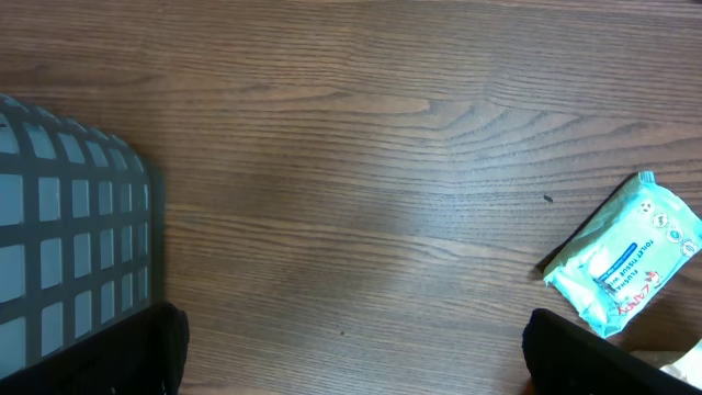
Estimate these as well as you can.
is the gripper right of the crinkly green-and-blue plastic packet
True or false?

False.

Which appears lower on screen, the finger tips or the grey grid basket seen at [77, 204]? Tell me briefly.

In the image, the finger tips appear lower than the grey grid basket seen at [77, 204].

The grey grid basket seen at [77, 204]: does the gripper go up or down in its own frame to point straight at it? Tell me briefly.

Move down.

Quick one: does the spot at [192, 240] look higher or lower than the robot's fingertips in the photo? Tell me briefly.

In the photo, the spot at [192, 240] appears higher than the robot's fingertips.

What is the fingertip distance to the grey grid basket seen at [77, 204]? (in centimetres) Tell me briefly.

20.6 cm.

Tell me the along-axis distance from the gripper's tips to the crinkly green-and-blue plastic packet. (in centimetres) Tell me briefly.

Approximately 16.8 cm.

